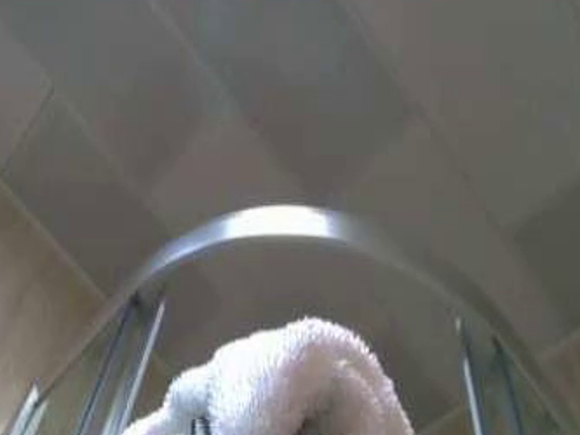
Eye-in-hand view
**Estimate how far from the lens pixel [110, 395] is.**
34.5 in

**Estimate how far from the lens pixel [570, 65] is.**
47.1 in

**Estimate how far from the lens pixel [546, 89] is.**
48.0 in

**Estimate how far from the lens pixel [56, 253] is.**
57.9 in

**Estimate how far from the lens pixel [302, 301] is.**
56.5 in

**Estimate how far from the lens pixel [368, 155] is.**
51.6 in

